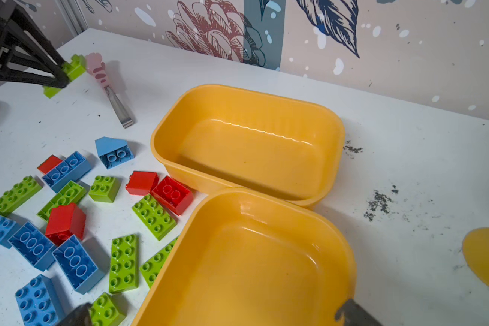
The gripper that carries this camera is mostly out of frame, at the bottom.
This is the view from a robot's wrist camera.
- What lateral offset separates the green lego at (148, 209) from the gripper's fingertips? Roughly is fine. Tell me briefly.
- I'd say 9 centimeters left.
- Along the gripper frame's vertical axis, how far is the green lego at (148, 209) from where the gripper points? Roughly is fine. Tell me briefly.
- Move the gripper 11 centimeters down.
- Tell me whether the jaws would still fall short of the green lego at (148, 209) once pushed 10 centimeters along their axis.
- yes
